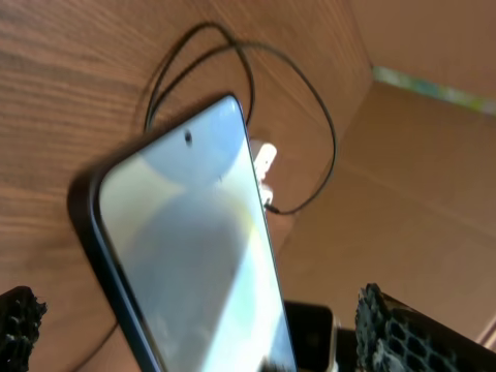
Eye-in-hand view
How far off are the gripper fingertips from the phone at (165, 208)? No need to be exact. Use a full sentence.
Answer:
The distance separating the phone at (165, 208) from the fingertips is 3 centimeters.
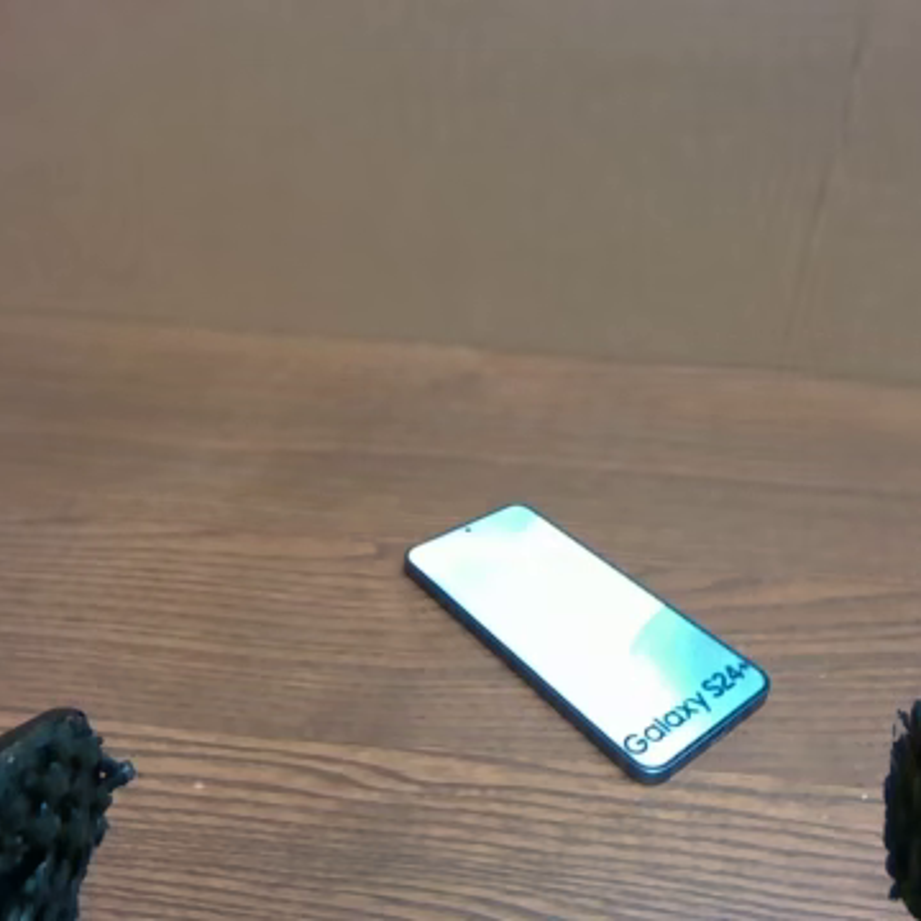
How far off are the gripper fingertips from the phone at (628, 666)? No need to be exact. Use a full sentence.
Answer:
The distance separating the phone at (628, 666) from the fingertips is 25 centimeters.
